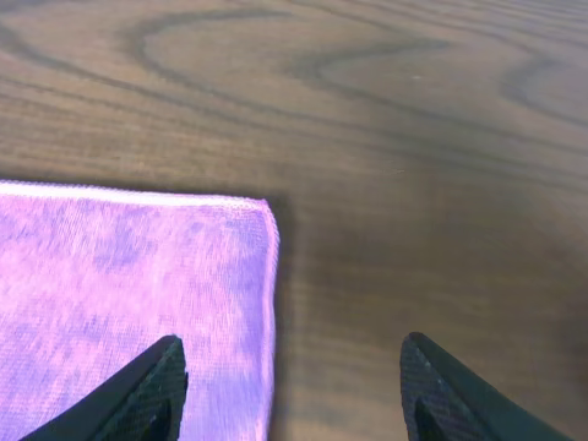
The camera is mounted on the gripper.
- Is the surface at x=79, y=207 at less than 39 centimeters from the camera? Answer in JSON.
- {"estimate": true}
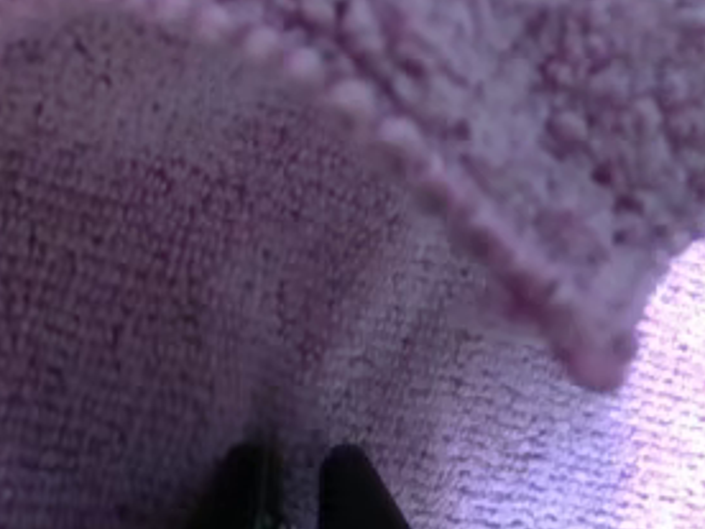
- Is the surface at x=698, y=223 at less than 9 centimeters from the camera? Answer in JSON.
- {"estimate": true}
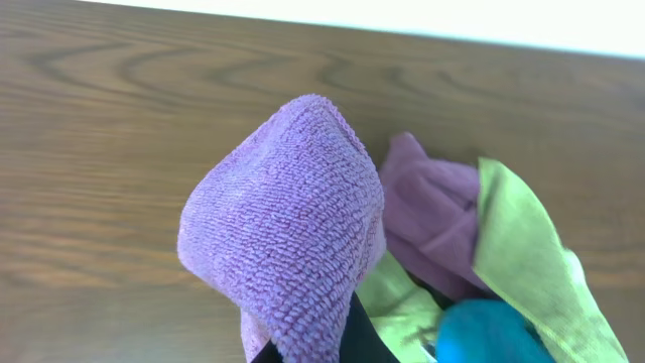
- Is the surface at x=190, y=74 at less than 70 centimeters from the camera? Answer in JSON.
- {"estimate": true}
